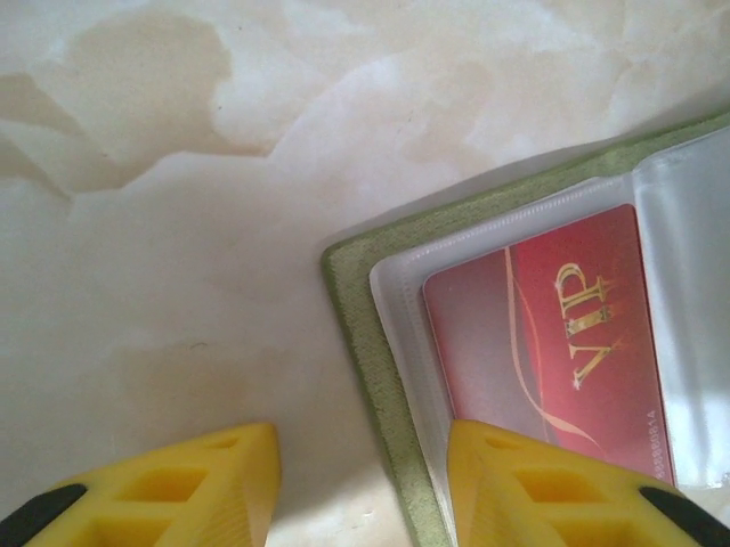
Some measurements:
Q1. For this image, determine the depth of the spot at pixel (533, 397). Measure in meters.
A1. Around 0.105 meters.

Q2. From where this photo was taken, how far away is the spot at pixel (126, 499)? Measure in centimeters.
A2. Around 6.2 centimeters.

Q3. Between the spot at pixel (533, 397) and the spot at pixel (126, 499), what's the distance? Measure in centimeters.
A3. Around 8.6 centimeters.

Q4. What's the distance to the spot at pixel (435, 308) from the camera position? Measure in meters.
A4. Around 0.098 meters.

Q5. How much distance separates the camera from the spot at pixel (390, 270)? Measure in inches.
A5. Around 3.8 inches.

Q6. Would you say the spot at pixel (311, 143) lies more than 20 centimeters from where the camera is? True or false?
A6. False.

